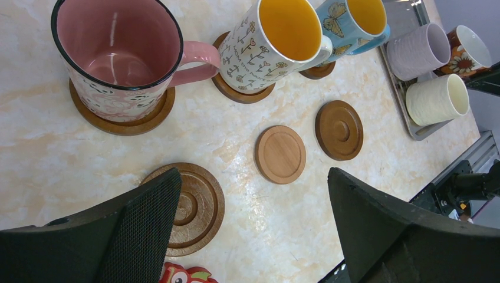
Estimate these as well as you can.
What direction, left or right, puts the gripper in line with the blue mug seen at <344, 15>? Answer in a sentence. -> Relative to the gripper, the blue mug seen at <344, 15> is on the right.
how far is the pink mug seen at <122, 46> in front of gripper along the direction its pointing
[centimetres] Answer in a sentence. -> Along the gripper's pointing direction, the pink mug seen at <122, 46> lies ahead of the fingertips by 17.2 cm.
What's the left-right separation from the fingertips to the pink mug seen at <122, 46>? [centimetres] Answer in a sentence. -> Laterally, the pink mug seen at <122, 46> lies away from the gripper tips by 14.3 cm to the left.
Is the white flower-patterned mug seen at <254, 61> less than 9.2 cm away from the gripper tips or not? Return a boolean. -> False
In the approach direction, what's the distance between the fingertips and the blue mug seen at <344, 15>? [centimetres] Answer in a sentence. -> Depth-wise, along the approach, the blue mug seen at <344, 15> lies in front of the fingers by 26.1 cm.
